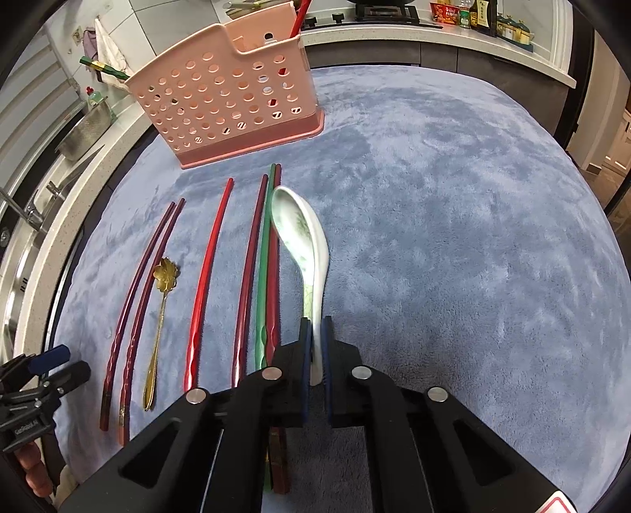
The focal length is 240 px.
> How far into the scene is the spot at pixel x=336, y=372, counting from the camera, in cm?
7.8
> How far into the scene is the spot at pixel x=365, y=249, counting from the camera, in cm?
14.5
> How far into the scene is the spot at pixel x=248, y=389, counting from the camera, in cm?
6.6
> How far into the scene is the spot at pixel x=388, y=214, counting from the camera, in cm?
15.2
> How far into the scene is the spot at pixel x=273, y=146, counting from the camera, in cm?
22.7
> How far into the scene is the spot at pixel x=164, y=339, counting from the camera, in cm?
14.8
